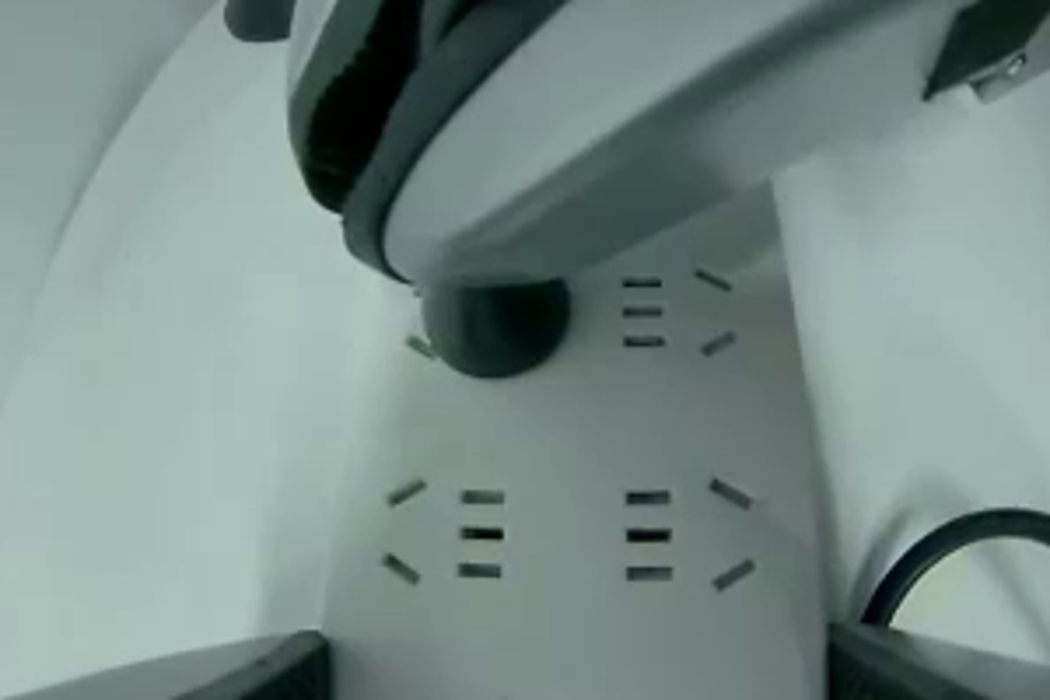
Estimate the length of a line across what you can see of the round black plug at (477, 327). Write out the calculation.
Actual span ≈ 2.9 cm
Opposite edges: (426, 325), (566, 332)
Apparent span = √((566 - 426)² + (332 - 325)²) = 140 px
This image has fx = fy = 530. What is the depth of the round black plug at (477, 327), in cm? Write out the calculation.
Distance from the camera = focal length × actual span / apparent span = 530 × 2.9 / 140 = 11.0 cm
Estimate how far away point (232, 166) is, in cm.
16.1
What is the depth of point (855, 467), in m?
0.115
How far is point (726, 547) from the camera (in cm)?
9.5
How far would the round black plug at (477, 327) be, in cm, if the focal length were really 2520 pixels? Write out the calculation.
Distance from the camera = focal length × actual span / apparent span = 2520 × 2.9 / 140 = 52.2 cm
